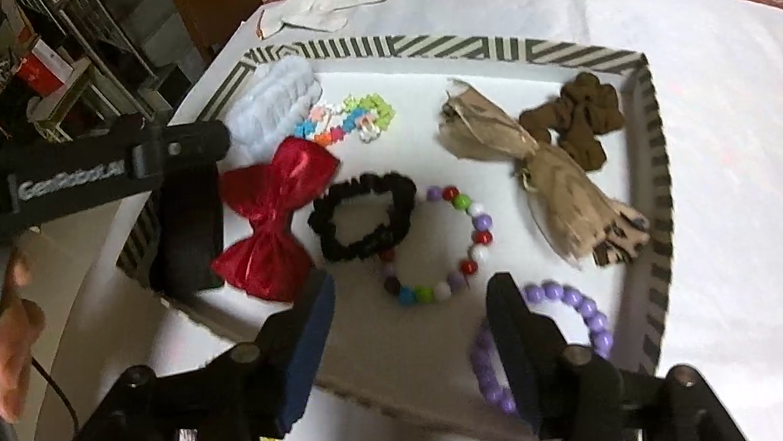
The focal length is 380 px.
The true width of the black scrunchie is 2.4 inches.
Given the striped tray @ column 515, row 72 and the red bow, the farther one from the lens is the striped tray.
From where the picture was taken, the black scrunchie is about 7.8 inches away.
